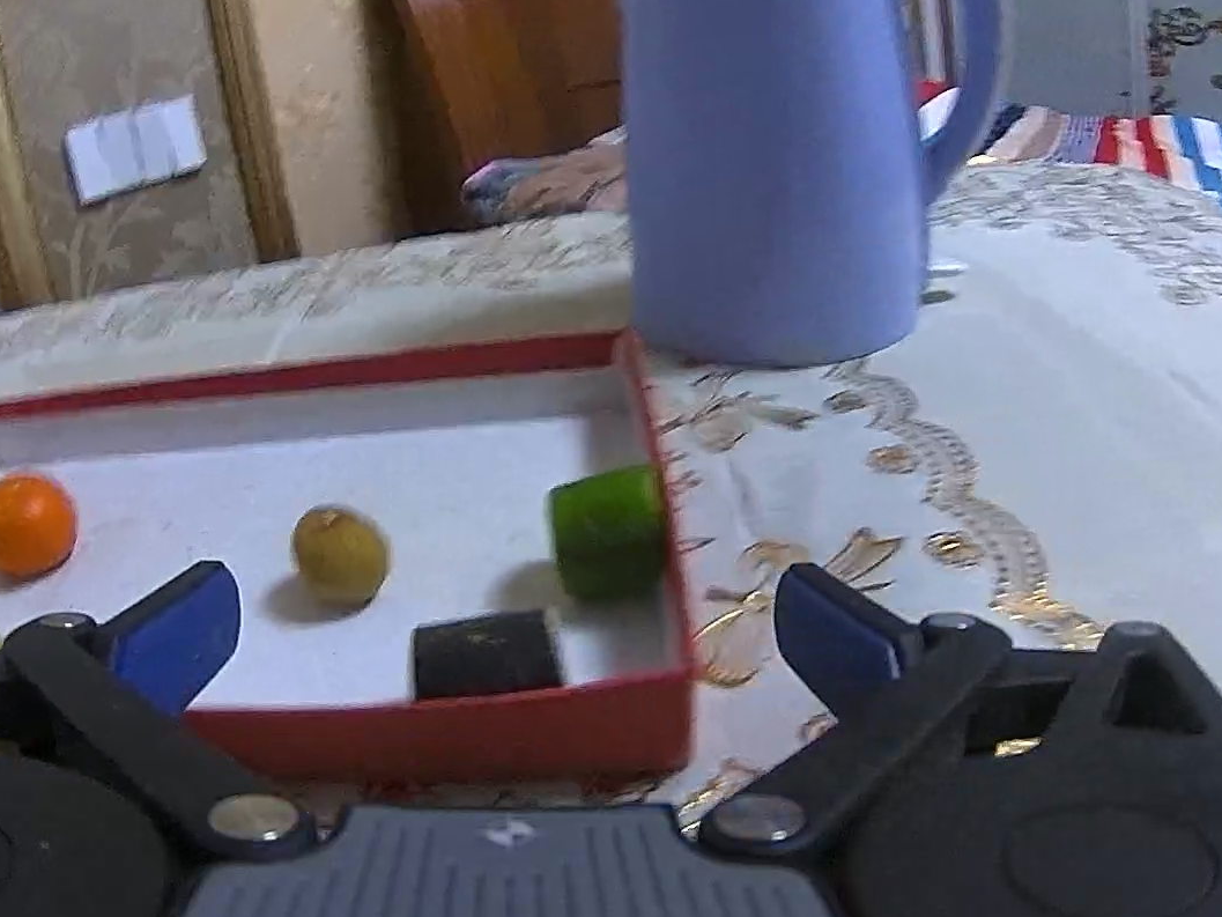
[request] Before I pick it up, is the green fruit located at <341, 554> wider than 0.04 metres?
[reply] No.
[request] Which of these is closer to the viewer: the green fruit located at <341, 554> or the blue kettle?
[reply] green fruit
